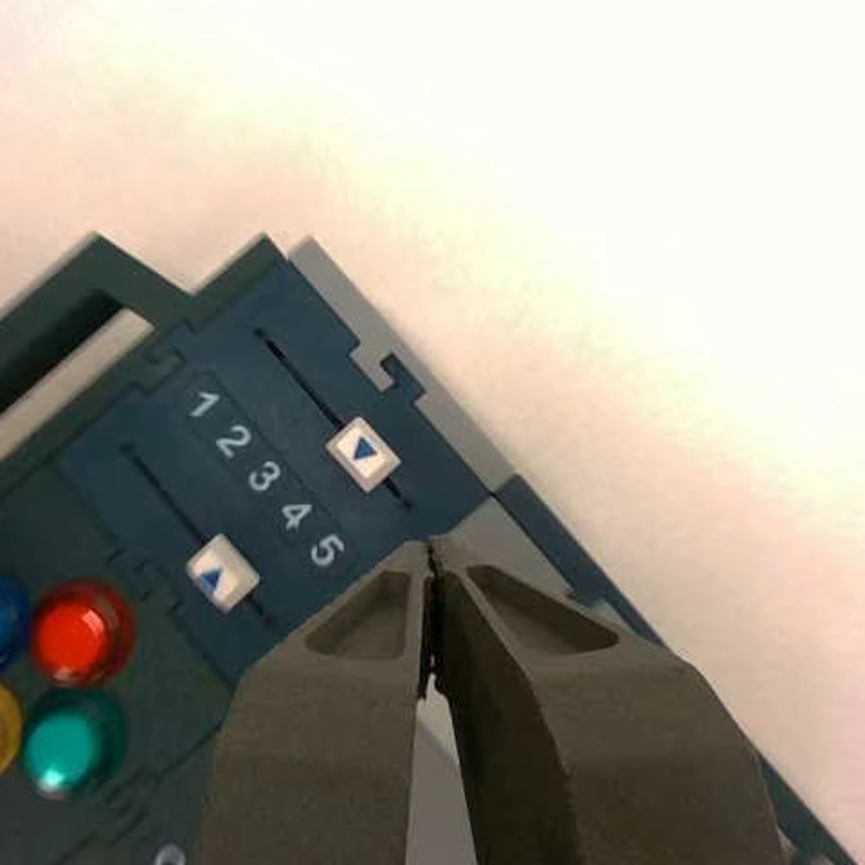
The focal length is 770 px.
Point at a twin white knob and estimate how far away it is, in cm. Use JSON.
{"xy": [222, 577], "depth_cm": 22.3}
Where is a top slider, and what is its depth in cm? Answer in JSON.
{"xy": [364, 453], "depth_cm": 23.2}
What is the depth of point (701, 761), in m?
0.071
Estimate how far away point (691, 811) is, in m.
0.070
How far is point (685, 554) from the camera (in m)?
0.319
